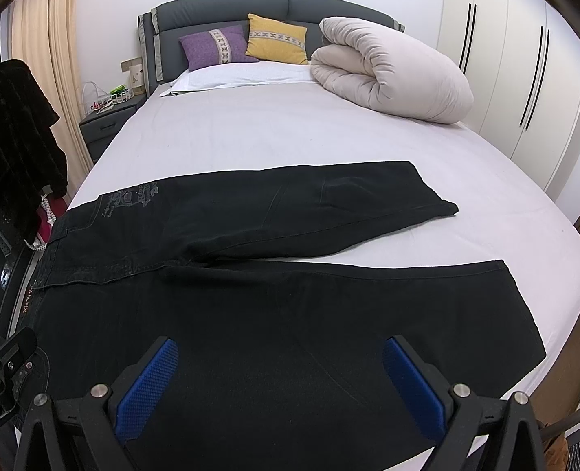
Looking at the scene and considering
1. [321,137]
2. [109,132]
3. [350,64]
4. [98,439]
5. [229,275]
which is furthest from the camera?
[109,132]

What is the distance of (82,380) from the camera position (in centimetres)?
14.4

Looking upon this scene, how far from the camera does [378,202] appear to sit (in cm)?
37.6

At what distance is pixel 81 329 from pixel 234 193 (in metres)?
0.28

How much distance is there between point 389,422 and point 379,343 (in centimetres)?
7.8

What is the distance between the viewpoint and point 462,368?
19.0 centimetres

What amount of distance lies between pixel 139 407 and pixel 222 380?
0.13 metres

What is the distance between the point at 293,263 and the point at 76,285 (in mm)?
275

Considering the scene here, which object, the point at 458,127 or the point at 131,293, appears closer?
the point at 131,293

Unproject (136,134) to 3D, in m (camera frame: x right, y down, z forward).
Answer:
(-0.440, -0.312, 0.588)

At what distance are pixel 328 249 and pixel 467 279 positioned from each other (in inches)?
8.24

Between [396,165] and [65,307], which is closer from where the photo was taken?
[65,307]

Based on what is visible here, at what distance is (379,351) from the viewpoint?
20.6cm

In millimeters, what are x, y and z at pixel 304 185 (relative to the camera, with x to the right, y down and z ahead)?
(23, -80, 393)

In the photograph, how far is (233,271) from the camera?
254mm

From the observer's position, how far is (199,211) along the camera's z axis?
32.8cm

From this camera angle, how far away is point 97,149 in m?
1.33

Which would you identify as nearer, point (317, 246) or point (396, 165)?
point (317, 246)

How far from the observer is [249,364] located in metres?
0.19

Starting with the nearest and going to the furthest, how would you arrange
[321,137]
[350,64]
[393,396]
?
[393,396], [321,137], [350,64]

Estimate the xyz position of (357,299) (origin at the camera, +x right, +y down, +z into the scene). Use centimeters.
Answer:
(7.1, 6.6, 24.8)

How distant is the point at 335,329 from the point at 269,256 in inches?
4.30

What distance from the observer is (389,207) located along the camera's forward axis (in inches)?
14.69
